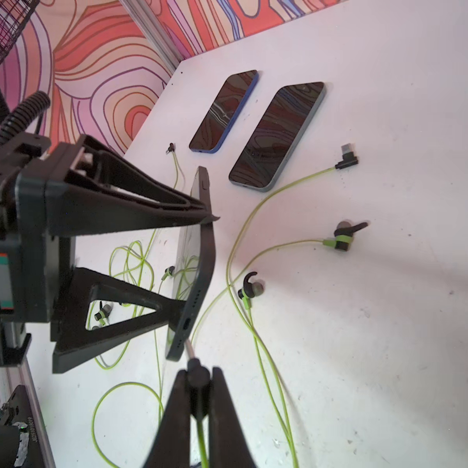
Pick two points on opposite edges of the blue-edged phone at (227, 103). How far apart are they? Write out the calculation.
Actual size ≈ 15.4 cm
Edge pixels: (200, 152), (246, 71)
Apparent size = √((246 − 200)² + (152 − 71)²) = 93 px
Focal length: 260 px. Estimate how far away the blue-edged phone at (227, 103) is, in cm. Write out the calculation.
Distance = focal length × actual size / apparent size = 260 × 15.4 / 93 = 43.1 cm
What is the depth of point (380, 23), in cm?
32.8
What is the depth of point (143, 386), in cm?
29.3
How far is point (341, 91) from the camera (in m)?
0.32
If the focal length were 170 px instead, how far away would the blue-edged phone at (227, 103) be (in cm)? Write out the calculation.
Distance = focal length × actual size / apparent size = 170 × 15.4 / 93 = 28.2 cm
